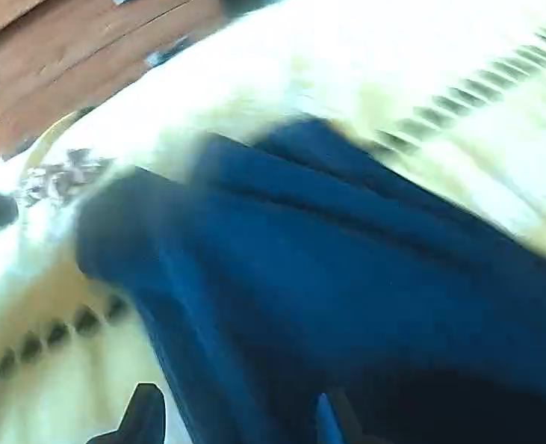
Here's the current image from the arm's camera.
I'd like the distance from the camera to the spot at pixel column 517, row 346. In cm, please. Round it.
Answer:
19
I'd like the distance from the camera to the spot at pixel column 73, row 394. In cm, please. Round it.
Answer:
22
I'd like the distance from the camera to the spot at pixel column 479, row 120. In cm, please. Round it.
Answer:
32
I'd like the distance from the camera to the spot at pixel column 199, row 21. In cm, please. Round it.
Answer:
109
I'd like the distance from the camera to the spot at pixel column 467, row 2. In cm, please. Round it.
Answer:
45
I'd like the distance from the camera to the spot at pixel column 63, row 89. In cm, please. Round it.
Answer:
102
